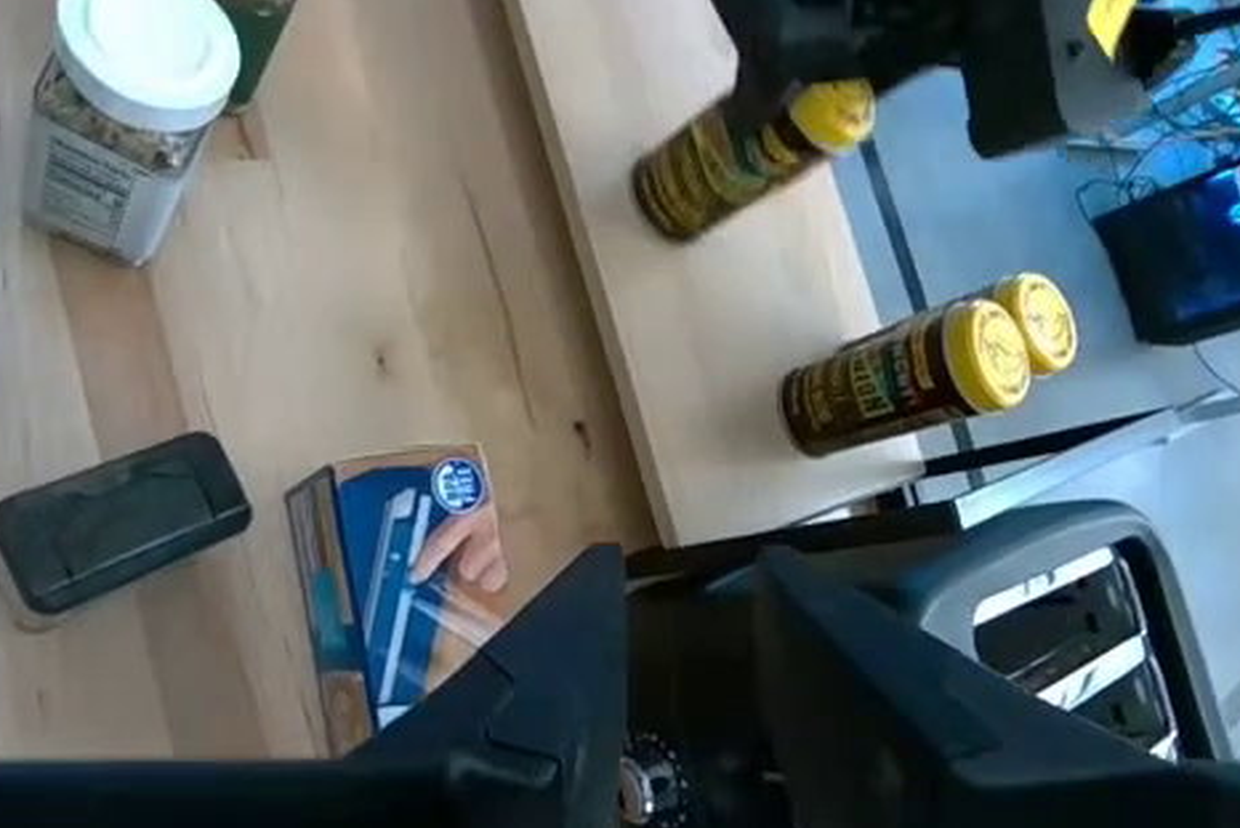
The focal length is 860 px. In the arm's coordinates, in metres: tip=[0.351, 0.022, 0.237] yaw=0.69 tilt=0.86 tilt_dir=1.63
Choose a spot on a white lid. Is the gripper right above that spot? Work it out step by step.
White lid: pixel (147, 38)
Spot straight below the gripper: (246, 651)
Offset right in the image: about -0.068 m
Offset up in the image: about 0.153 m
Image right, in the arm's axes = (cos(yaw), sin(yaw)) = (cos(0.69), sin(0.69)) = (0.771, 0.637)
Image up, in the arm's axes = (-sin(yaw), cos(yaw)) = (-0.637, 0.771)
Move = offset right * image right + offset up * image up = -0.068 * (0.771, 0.637) + 0.153 * (-0.637, 0.771) = (-0.150, 0.075) m
New position = tip + move = (0.351, 0.022) + (-0.150, 0.075) = (0.201, 0.097) m
Distance to move = sqrt((-0.150)^2 + 0.075^2) = 0.168 m
Lined up (within 0.02 m)? 0.168 >= 0.02, so no
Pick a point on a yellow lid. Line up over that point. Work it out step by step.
Yellow lid: pixel (985, 350)
Spot straight below the gripper: (246, 651)
Offset right in the image: about 0.248 m
Offset up in the image: about 0.125 m
Image right, in the arm's axes = (cos(yaw), sin(yaw)) = (cos(0.69), sin(0.69)) = (0.771, 0.637)
Image up, in the arm's axes = (-sin(yaw), cos(yaw)) = (-0.637, 0.771)
Move = offset right * image right + offset up * image up = 0.248 * (0.771, 0.637) + 0.125 * (-0.637, 0.771) = (0.112, 0.254) m
New position = tip + move = (0.351, 0.022) + (0.112, 0.254) = (0.463, 0.276) m
Distance to move = sqrt(0.112^2 + 0.254^2) = 0.278 m
Lined up to begin with (within 0.02 m)? 0.278 >= 0.02, so no
